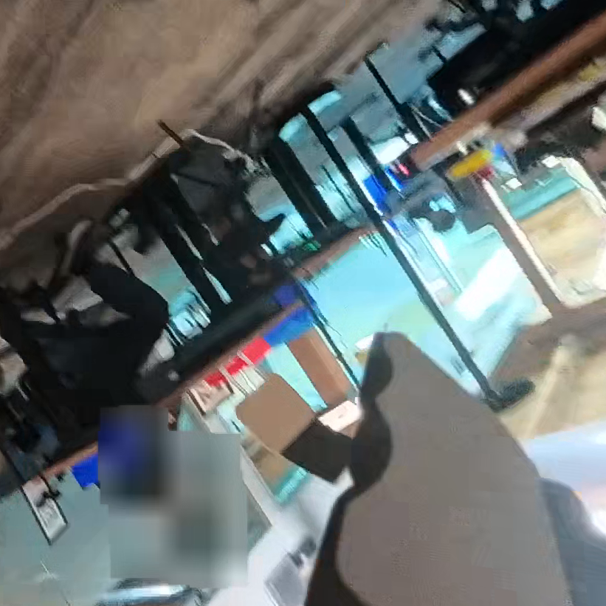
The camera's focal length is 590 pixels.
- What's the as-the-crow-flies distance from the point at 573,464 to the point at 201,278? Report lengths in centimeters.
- 255 cm
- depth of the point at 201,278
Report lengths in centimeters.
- 280 cm
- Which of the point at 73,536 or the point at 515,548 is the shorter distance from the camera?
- the point at 515,548
